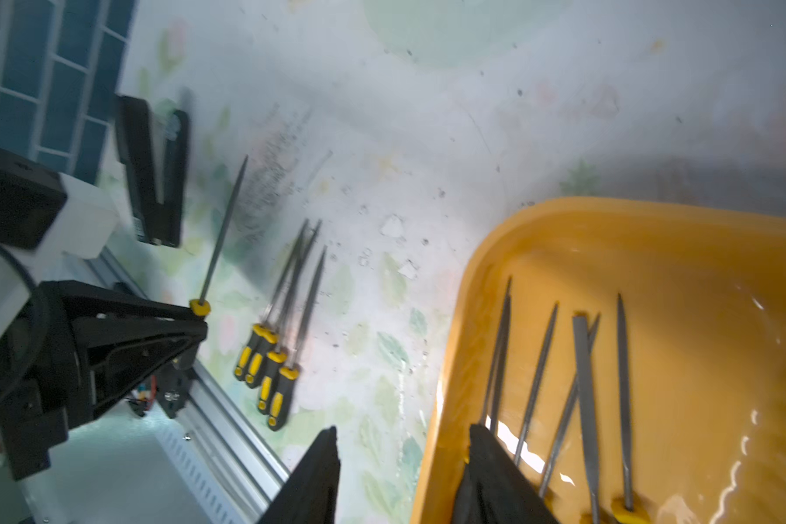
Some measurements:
I want to touch the shallow orange-yellow tray at [707, 271]. How should I move, in my own frame? Reply in plain English. Move 16.7 centimeters to the right, 1.7 centimeters up and 8.1 centimeters forward.
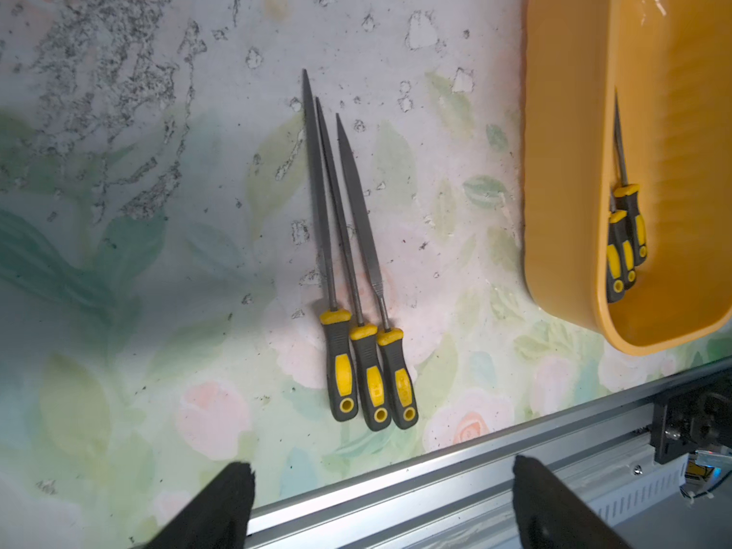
I want to touch the shallow orange-yellow plastic storage box at [681, 38]. How should I move, in my own frame? Reply in plain English. Move 21.6 centimeters to the right, 12.7 centimeters up and 21.9 centimeters forward.
